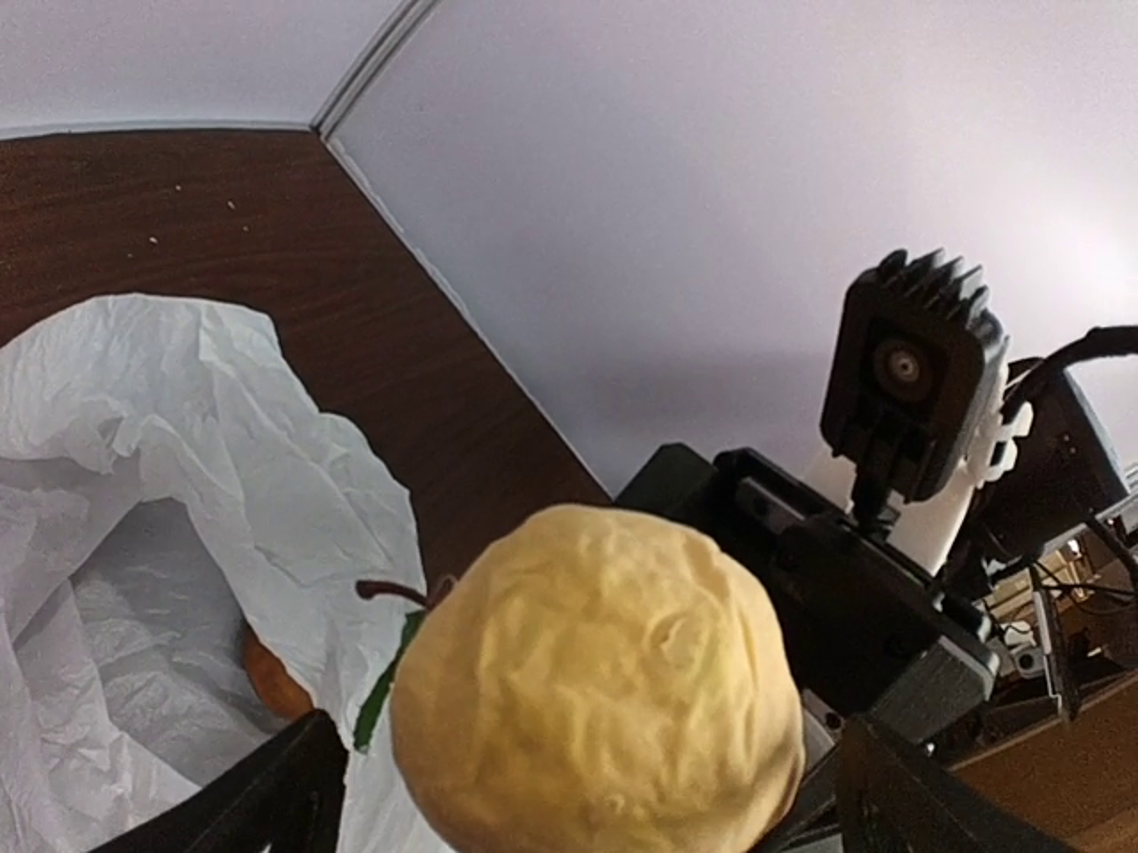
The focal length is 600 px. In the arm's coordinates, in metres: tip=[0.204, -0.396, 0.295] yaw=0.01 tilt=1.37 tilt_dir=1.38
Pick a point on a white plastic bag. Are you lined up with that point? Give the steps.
White plastic bag: at (139, 398)
Going straight down, the gripper lands at: (590, 754)
Offset right in the picture: about -0.126 m
Offset up in the picture: about 0.134 m
Picture right, in the arm's axes = (cos(yaw), sin(yaw)) = (cos(0.01), sin(0.01)) = (1.000, 0.010)
Picture up, in the arm's axes = (-sin(yaw), cos(yaw)) = (-0.010, 1.000)
Move = offset right * picture right + offset up * picture up = -0.126 * (1.000, 0.010) + 0.134 * (-0.010, 1.000) = (-0.127, 0.133) m
New position = tip + move = (0.204, -0.396) + (-0.127, 0.133) = (0.077, -0.263) m
Distance to move = sqrt((-0.127)^2 + 0.133^2) = 0.184 m
Lined up (within 0.02 m)? 0.184 >= 0.02, so no
